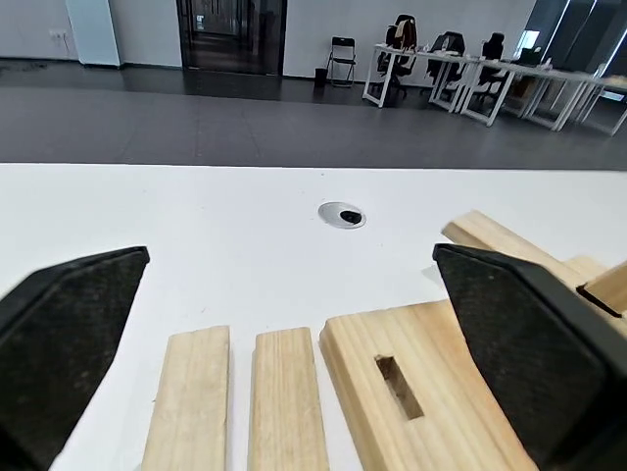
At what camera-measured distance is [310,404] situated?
0.161 meters

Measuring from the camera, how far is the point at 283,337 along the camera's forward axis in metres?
0.191

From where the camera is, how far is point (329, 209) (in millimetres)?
382

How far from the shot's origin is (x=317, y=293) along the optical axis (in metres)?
0.258

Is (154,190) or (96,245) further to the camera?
(154,190)

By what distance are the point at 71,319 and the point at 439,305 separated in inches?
8.78

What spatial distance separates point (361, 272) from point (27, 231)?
0.312m

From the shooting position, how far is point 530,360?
0.192 feet

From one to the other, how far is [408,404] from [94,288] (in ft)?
0.541

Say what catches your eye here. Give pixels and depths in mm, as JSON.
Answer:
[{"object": "board", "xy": [411, 383], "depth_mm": 174}, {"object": "legs", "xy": [200, 403], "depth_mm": 155}]

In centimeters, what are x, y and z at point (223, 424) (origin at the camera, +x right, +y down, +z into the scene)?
(-4.4, 8.9, 15.1)

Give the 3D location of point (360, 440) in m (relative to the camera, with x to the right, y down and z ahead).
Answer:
(0.026, 0.102, 0.157)

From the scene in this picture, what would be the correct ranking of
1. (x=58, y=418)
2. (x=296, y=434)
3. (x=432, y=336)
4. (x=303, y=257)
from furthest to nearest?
(x=303, y=257) > (x=432, y=336) > (x=296, y=434) > (x=58, y=418)

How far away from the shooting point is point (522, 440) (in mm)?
60

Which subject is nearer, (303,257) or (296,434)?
(296,434)

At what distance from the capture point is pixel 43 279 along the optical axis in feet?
0.201

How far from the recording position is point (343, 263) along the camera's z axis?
29.8 cm

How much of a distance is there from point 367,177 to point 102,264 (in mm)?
456
